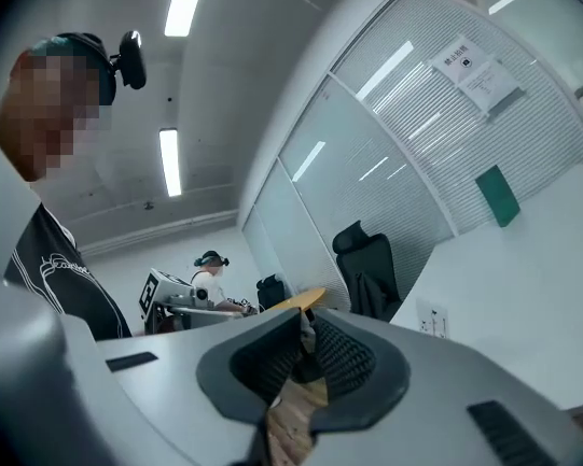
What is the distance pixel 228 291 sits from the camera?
11.178 ft

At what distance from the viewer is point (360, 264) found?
1.120m

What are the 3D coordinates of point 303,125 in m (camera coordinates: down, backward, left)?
(-1.150, -1.546, -0.104)

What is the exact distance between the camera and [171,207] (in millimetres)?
3392

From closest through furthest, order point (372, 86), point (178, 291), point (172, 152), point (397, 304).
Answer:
point (178, 291), point (397, 304), point (372, 86), point (172, 152)

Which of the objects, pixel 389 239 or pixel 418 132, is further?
pixel 389 239

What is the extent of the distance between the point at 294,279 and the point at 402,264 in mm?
1663

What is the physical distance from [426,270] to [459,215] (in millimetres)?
469

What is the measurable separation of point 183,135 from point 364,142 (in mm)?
2934

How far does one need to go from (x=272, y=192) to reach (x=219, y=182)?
2.157m

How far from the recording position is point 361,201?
4.083 feet

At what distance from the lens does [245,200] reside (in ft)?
10.611

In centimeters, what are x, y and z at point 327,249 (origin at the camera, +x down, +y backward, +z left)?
(17.6, -171.7, -38.1)

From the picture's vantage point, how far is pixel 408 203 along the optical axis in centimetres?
93.4

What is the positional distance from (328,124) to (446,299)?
1.544m

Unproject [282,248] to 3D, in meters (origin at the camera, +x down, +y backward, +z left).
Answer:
(0.231, -2.489, 0.134)

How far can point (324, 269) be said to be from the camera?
182.5 centimetres

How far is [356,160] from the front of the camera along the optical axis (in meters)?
1.185

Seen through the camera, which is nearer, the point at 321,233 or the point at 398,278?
the point at 398,278

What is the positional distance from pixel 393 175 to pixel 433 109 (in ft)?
1.708

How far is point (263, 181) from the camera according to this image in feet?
8.032

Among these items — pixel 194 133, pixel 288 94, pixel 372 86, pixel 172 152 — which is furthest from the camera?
pixel 194 133

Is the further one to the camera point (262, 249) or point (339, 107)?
point (262, 249)
